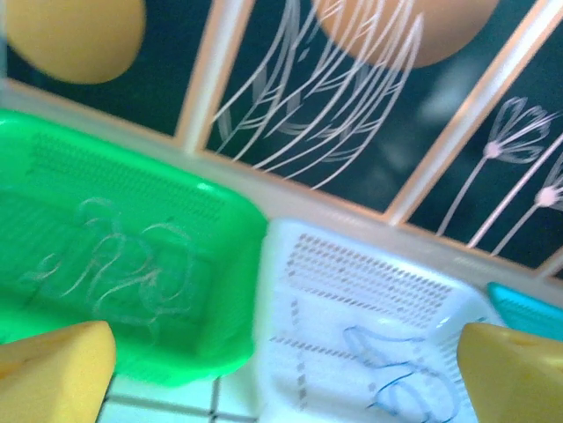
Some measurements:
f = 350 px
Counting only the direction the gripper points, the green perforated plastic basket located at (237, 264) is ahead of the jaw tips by 28.8 centimeters.
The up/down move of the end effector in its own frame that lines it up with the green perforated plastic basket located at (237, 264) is 17.5 centimeters down.
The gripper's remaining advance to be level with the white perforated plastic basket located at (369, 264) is 34.3 centimeters.
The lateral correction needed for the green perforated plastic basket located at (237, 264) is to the left.
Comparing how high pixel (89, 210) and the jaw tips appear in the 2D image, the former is higher.
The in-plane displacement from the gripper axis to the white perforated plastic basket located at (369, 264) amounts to 12.5 centimeters to the right and 21.3 centimeters down.
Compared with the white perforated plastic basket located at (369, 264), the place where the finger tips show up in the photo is lower.
